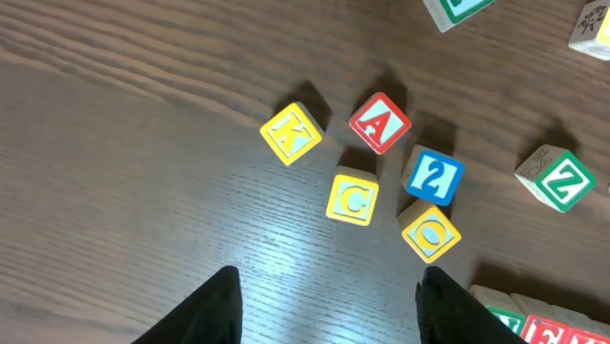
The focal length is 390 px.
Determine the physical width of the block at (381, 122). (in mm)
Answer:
Roughly 30 millimeters.
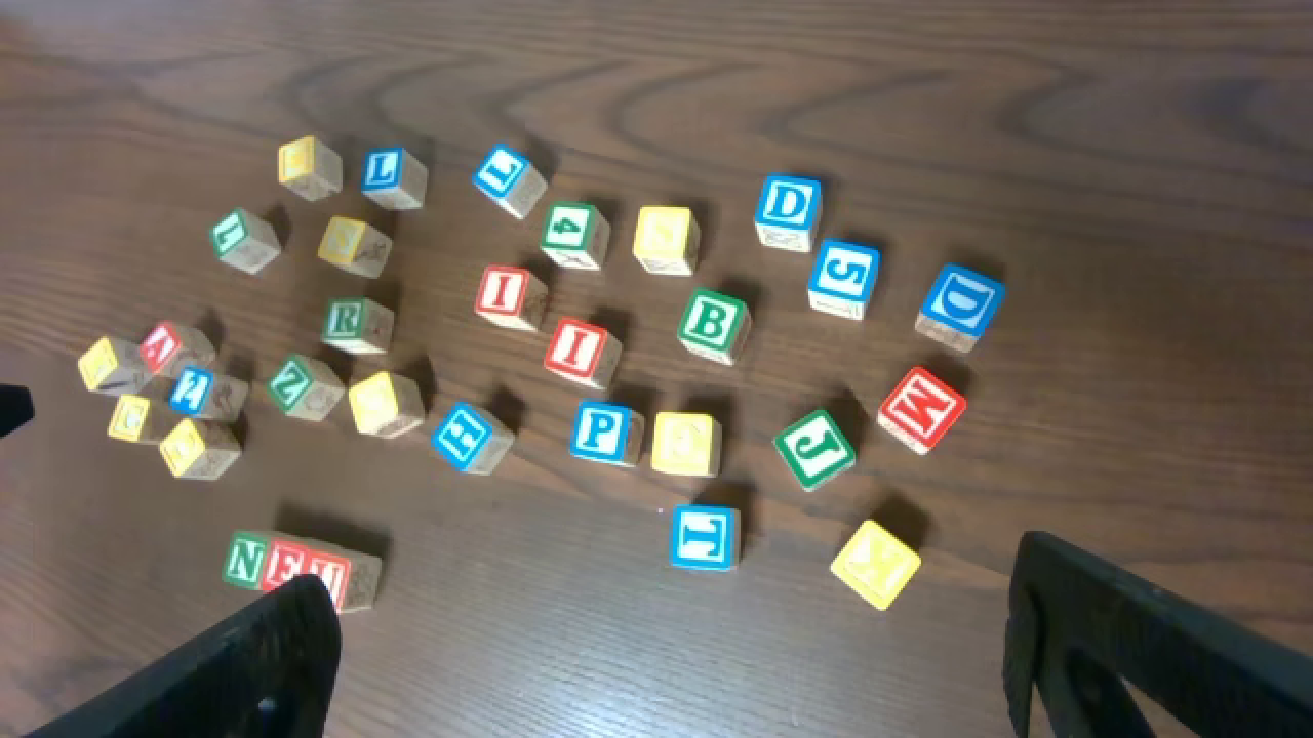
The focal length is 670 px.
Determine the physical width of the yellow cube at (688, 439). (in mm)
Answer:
Roughly 35 millimeters.
